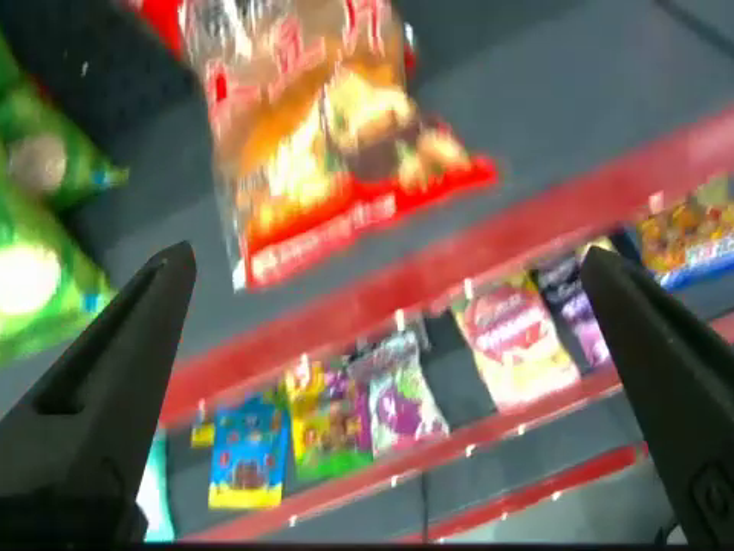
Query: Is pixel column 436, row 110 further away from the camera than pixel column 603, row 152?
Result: Yes
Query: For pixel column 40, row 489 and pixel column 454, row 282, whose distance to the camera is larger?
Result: pixel column 454, row 282
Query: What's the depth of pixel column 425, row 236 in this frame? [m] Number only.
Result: 0.317
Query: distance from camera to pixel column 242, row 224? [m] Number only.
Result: 0.340
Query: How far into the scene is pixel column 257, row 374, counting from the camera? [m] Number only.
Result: 0.340
